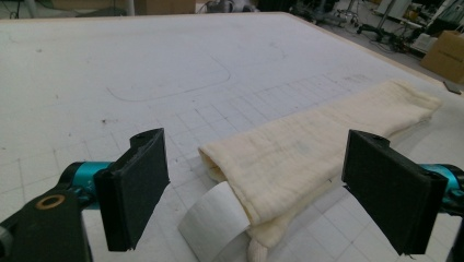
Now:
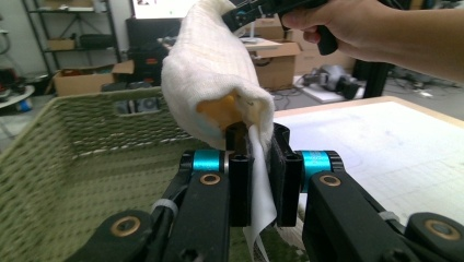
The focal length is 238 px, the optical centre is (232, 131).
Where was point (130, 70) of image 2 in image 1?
out of view
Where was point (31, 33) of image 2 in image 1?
out of view
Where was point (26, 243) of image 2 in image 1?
out of view
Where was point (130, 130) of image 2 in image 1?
out of view
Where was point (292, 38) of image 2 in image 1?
out of view
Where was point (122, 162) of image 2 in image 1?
out of view
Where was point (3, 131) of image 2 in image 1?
out of view
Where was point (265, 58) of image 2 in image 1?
out of view
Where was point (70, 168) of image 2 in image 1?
out of view
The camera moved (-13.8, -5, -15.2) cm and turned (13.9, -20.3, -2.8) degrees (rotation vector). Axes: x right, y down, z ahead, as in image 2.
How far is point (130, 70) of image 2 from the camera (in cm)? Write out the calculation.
In image 1: out of view, so can't triangulate
Estimated depth ≈ 244.7 cm
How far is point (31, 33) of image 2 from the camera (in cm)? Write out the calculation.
In image 1: out of view, so can't triangulate
Estimated depth ≈ 259.5 cm
